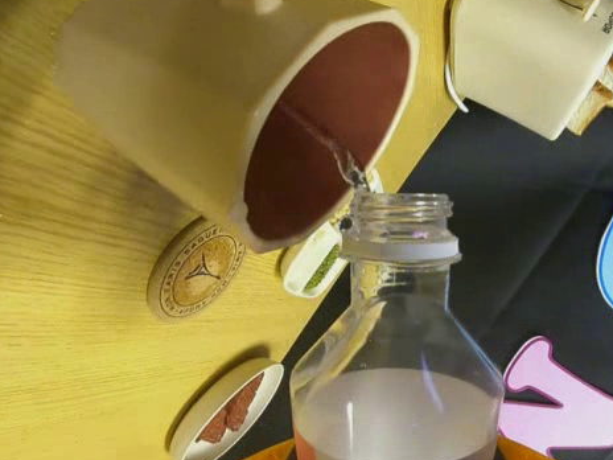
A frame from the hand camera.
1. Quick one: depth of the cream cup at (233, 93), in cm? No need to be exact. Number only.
7
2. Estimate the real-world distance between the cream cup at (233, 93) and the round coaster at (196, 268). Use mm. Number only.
200
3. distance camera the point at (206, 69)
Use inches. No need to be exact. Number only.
3
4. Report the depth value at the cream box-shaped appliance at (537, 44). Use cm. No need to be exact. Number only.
33
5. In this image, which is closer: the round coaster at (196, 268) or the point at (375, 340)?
point at (375, 340)
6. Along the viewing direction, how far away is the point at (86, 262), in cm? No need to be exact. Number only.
18
